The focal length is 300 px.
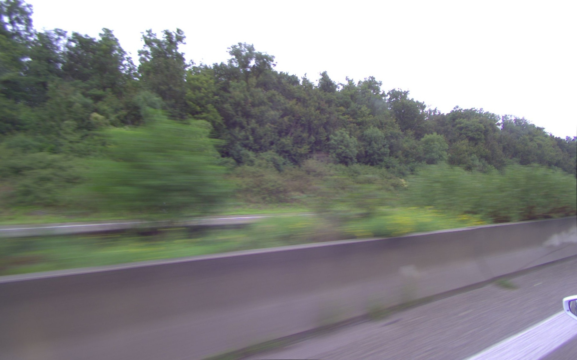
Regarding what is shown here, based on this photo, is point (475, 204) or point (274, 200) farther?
point (475, 204)

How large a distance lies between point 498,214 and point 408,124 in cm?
6292

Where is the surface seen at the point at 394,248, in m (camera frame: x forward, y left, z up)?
(3.82, -1.34, -0.83)

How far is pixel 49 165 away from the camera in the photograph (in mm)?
22048

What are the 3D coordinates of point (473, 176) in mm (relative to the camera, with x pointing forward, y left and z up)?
(6215, -3847, 123)

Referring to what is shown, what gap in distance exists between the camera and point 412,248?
400 centimetres

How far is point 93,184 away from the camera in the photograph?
396cm

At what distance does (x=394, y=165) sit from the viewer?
4382 centimetres

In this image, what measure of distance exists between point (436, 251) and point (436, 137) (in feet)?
177

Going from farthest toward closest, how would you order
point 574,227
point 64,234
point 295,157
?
point 295,157 → point 574,227 → point 64,234

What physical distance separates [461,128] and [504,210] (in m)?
69.2

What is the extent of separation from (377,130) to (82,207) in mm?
45381

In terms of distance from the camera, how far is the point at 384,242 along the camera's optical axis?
12.4 feet

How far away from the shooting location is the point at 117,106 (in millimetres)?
33431

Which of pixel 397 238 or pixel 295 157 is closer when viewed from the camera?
pixel 397 238

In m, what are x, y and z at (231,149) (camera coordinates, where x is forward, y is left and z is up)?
(34.84, 6.93, 3.71)

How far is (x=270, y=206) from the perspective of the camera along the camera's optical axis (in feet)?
14.4

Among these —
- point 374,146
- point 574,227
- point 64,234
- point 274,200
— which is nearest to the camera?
point 64,234

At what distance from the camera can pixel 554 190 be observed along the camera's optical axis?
6262mm

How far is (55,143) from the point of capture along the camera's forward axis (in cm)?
2687

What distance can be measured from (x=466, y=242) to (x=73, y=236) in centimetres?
565

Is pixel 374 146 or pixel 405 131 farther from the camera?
pixel 405 131

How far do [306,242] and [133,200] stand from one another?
215cm
